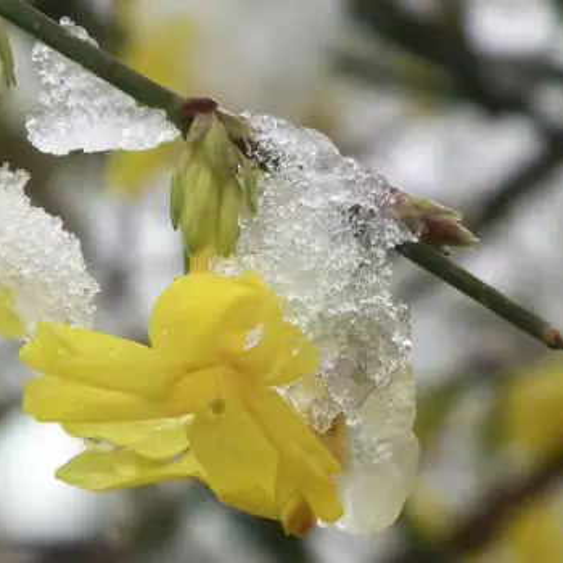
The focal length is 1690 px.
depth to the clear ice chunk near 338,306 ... 11.0 centimetres.
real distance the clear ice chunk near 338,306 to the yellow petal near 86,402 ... 1.8 centimetres.
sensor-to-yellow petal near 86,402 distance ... 10.5 centimetres.
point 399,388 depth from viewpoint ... 11.6 centimetres.
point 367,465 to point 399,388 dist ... 0.7 centimetres.
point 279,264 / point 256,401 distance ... 1.2 centimetres.
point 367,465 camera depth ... 12.0 centimetres.
